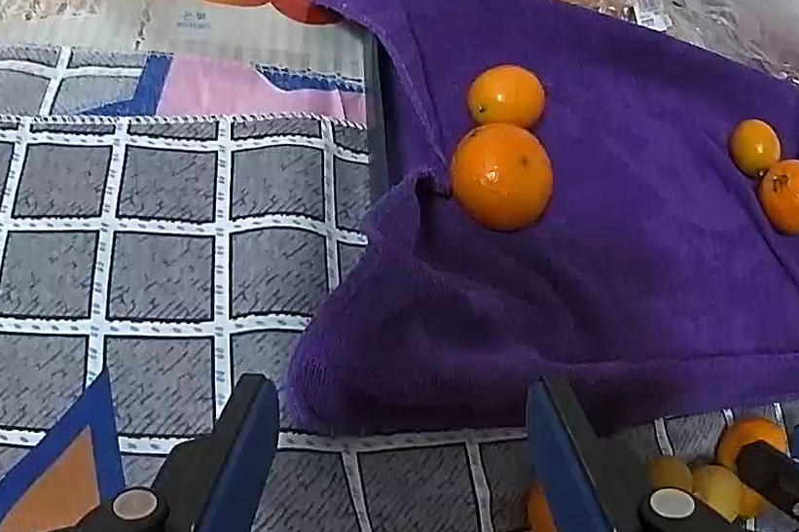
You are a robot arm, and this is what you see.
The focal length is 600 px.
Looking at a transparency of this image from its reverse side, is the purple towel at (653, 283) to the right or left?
left

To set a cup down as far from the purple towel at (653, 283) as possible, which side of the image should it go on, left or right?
left

